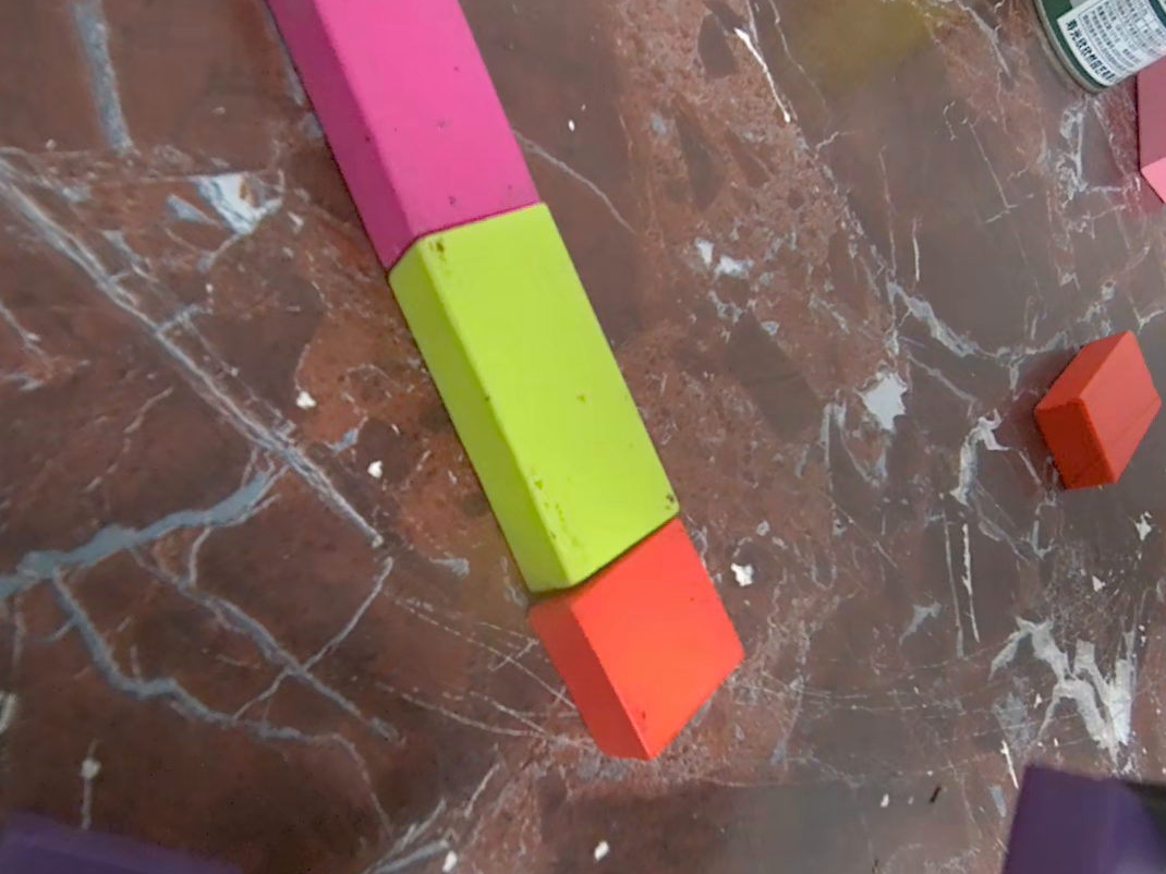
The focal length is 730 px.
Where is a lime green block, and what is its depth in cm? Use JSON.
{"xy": [530, 402], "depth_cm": 12.5}
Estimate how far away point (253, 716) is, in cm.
10.8
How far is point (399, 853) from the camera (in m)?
0.116
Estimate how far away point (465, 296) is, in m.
0.122
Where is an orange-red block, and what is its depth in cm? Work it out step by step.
Position in the image: (638, 642)
Endpoints: (569, 690), (723, 606)
Apparent span = √((723 − 569)² + (690 − 606)²) = 175 px
Physical span ≈ 3.3 cm
Depth = focal length × physical span ÷ apparent span = 730 × 3.3 ÷ 175 = 13.8 cm
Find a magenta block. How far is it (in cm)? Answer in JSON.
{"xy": [385, 51], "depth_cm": 12.2}
